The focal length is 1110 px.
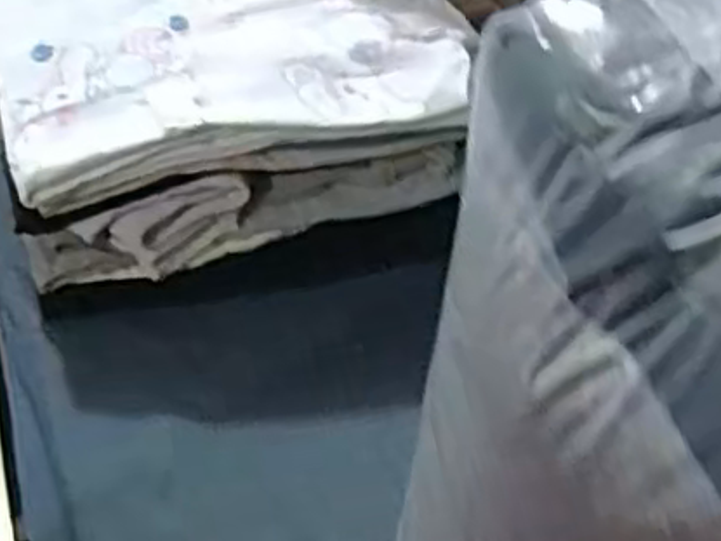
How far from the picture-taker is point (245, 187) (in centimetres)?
74.4

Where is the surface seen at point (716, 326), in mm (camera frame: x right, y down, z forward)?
(100, 15, 324)

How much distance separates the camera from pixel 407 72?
0.747 metres

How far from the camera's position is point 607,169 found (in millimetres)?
359

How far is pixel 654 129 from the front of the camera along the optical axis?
14.08 inches

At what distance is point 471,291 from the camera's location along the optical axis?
16.15 inches

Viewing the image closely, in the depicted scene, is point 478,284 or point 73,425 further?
point 73,425

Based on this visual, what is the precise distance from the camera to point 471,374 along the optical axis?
422 mm

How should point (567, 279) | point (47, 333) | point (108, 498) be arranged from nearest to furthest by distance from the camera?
point (567, 279) → point (108, 498) → point (47, 333)

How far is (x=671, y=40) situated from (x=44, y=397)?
1.627ft

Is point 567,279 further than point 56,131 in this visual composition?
No

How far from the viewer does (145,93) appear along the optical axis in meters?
0.711

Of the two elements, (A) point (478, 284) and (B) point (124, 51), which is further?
(B) point (124, 51)

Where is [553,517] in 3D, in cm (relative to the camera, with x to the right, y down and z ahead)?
(6.3, 8.1, 38.0)

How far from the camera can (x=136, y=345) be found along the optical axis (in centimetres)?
75.2

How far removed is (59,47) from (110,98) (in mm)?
62

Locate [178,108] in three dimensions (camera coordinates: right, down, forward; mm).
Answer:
(-117, -103, 700)

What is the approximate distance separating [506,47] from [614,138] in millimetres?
66

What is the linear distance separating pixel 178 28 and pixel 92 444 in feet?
0.936

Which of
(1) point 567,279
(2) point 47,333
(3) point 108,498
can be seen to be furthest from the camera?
(2) point 47,333

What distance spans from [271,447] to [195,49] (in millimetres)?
267

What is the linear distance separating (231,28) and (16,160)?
0.587 feet

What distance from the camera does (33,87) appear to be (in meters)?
0.710
